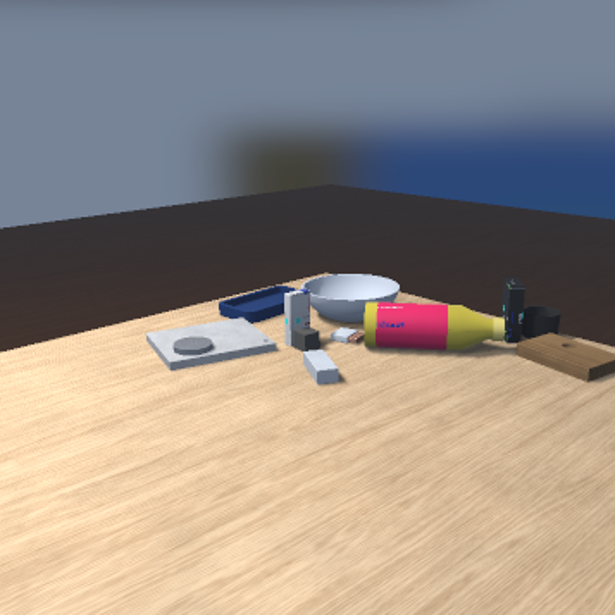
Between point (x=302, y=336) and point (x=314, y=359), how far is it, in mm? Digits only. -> 73
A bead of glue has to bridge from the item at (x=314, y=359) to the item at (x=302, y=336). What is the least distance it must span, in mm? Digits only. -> 39
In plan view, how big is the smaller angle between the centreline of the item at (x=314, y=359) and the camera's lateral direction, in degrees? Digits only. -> 75
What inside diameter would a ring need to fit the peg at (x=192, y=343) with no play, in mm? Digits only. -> 49
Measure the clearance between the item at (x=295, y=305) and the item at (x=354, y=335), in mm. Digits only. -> 27
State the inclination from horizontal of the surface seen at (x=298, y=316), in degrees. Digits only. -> 90
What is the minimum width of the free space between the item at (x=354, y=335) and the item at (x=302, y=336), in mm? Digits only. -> 31
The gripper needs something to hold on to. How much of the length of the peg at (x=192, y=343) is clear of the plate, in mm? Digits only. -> 7
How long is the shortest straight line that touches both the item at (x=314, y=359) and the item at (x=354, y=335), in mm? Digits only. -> 74
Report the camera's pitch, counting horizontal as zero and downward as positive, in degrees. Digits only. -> 17
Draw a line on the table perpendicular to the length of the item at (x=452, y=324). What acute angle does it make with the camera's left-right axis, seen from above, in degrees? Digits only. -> 80
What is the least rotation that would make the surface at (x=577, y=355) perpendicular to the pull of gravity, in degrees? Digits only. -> 4
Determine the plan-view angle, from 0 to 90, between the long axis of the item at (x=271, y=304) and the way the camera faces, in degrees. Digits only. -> 44
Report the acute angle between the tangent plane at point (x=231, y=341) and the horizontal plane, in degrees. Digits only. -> 1
